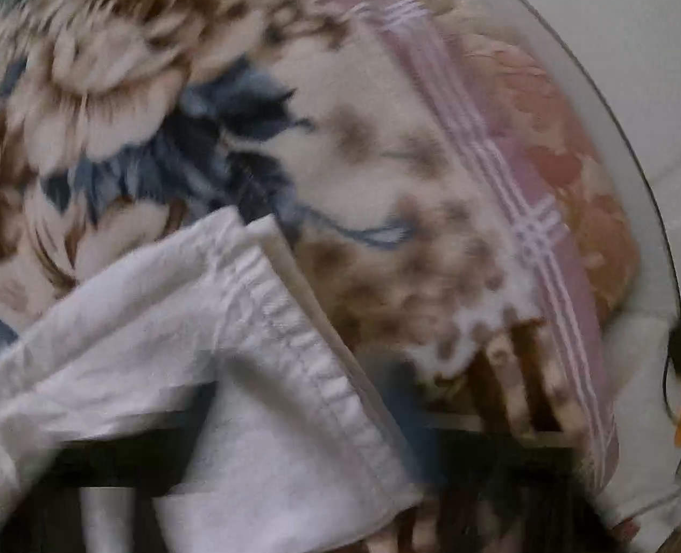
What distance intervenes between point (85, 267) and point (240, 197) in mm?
94

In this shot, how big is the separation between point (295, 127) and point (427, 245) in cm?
8.3

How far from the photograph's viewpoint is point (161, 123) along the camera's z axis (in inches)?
5.61

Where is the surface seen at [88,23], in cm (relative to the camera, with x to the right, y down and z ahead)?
(-17.4, -18.5, 13.2)

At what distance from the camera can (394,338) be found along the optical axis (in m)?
0.150

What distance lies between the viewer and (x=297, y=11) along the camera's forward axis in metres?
0.146

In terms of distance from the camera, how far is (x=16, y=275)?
0.439 feet

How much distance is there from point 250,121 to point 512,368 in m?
0.184

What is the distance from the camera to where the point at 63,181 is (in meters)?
0.137

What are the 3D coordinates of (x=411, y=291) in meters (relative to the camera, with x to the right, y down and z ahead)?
(0.033, 0.007, 0.151)

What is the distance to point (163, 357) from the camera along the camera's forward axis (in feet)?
0.456

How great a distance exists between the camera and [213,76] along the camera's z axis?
0.471ft

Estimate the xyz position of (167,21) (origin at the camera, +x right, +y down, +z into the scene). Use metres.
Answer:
(-0.101, -0.159, 0.139)

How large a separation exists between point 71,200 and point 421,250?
0.627 feet

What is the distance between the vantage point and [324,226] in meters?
0.148

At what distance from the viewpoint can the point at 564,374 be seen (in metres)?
0.158

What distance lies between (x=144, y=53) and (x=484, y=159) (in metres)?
0.204

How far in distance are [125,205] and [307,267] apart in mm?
99
